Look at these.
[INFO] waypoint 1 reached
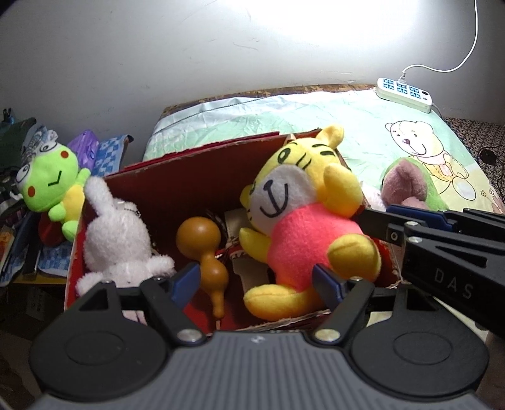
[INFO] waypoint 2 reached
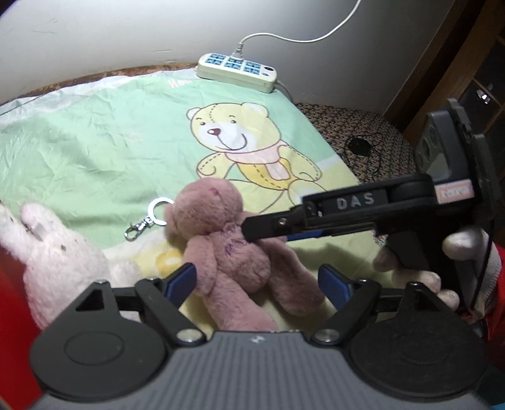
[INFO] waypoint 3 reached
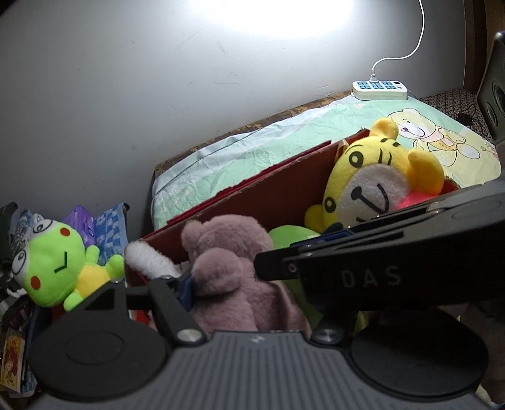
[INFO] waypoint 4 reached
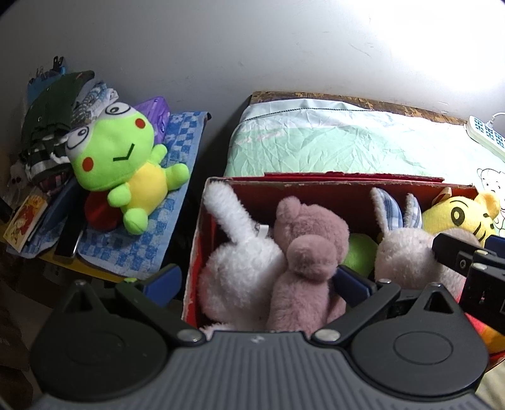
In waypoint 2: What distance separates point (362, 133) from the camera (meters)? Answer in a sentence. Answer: The scene depth at point (362, 133) is 0.825 m.
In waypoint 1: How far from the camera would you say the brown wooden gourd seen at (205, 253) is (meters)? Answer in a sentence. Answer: Measured from the camera, the brown wooden gourd seen at (205, 253) is 0.287 m away.
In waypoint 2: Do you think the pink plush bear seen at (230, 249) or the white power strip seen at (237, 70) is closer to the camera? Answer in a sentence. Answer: From the camera's viewpoint, the closer of the pink plush bear seen at (230, 249) and the white power strip seen at (237, 70) is the pink plush bear.
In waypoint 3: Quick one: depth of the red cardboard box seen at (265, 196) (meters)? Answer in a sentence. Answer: Measured from the camera, the red cardboard box seen at (265, 196) is 0.237 m away.
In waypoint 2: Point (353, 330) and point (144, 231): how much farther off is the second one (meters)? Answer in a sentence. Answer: Point (144, 231) is farther from the camera than point (353, 330) by 0.144 m.
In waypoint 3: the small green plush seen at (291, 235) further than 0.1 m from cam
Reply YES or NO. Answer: YES.
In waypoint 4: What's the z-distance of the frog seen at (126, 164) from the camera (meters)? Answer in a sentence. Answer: Seen from the camera, the frog seen at (126, 164) lies at a depth of 0.291 m.
